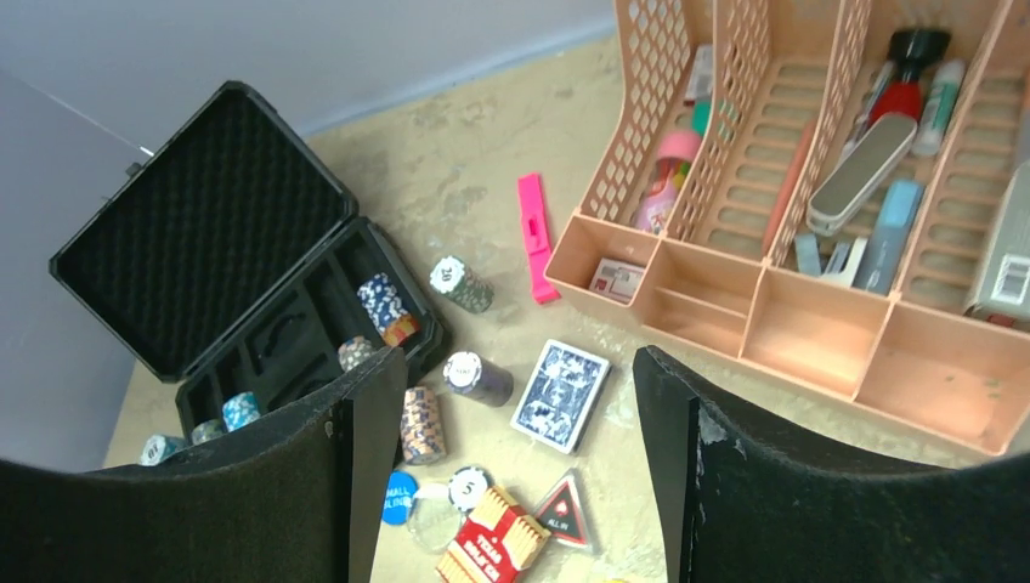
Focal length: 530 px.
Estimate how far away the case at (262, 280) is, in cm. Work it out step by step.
True span ≈ 33.6 cm
Endpoints: (153, 371), (357, 202)
Span in pixels = √((357 − 153)² + (371 − 202)²) = 265 px
Depth = focal length × true span / span in pixels = 530 × 33.6 / 265 = 67.2 cm
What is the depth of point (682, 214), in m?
0.437
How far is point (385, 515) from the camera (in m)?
0.522
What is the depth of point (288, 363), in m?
0.587
